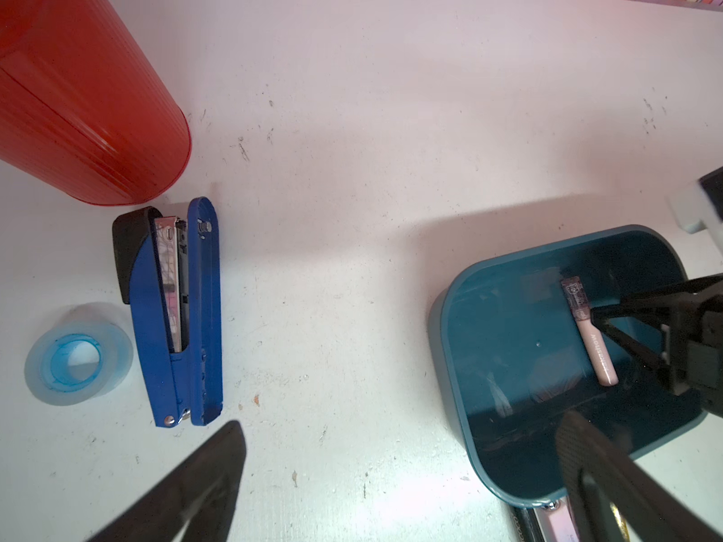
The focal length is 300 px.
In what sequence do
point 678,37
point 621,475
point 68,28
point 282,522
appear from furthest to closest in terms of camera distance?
point 678,37
point 282,522
point 68,28
point 621,475

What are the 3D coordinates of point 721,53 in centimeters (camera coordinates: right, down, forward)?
(54.4, -30.8, 40.1)

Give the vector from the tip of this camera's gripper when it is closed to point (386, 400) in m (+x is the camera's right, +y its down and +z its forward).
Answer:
(0.013, 0.054, 0.164)

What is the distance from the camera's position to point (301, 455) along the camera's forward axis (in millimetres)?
246

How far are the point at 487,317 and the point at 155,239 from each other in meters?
0.281

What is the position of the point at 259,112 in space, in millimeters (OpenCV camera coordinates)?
(-92, -137, 287)

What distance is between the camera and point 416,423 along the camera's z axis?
25.9 centimetres

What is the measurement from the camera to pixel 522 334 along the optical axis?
28.3cm

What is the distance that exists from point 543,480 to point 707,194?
0.216 meters

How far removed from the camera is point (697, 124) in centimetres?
36.9

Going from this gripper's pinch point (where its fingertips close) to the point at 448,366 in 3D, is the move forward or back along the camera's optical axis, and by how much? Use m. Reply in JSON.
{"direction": "forward", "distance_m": 0.117}

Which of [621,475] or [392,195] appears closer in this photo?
[621,475]

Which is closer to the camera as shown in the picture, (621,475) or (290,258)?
(621,475)

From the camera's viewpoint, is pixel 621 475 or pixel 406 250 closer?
pixel 621 475

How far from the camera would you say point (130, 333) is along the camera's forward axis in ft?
0.805

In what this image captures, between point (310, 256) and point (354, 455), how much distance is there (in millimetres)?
159

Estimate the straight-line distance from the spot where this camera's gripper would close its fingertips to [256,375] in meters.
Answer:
0.183

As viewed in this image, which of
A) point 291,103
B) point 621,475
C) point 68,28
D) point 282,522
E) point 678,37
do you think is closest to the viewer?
point 621,475

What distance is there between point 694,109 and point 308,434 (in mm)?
614

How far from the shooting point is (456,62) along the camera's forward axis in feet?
1.077

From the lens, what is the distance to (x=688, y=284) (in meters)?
0.225

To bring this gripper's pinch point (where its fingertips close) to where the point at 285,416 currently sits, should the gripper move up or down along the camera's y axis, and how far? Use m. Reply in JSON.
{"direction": "down", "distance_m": 0.059}

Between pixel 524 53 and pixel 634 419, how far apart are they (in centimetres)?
38.7

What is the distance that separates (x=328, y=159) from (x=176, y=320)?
0.573 ft

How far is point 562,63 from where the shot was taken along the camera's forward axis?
35.1 centimetres

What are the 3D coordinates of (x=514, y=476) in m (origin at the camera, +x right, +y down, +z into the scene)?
(0.117, 0.145, 0.220)

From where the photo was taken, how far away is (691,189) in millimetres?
187
